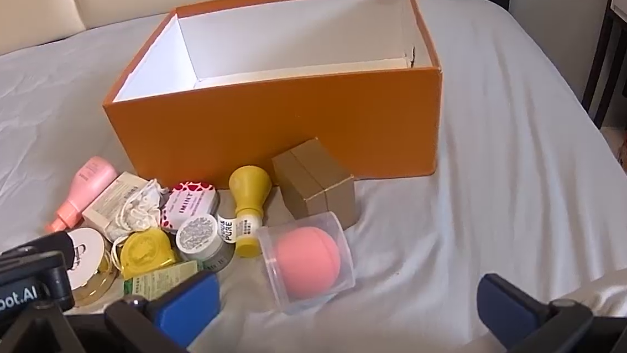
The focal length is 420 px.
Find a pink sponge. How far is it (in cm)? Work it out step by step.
Location: (307, 255)
Endpoints: (296, 229), (321, 294)
Apparent span = sqrt((321 - 296)^2 + (294 - 229)^2) = 70 px
Actual span: about 4.7 cm
Depth = focal length * actual span / apparent span = 420 * 4.7 / 70 = 28.2 cm
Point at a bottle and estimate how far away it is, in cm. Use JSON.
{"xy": [95, 176], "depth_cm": 36.5}
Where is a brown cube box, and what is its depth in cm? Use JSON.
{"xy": [314, 183], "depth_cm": 30.8}
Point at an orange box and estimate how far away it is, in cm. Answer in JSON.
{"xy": [197, 108], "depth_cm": 31.6}
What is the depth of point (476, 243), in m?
0.325
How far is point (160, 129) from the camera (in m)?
0.331
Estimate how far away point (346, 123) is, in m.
0.333
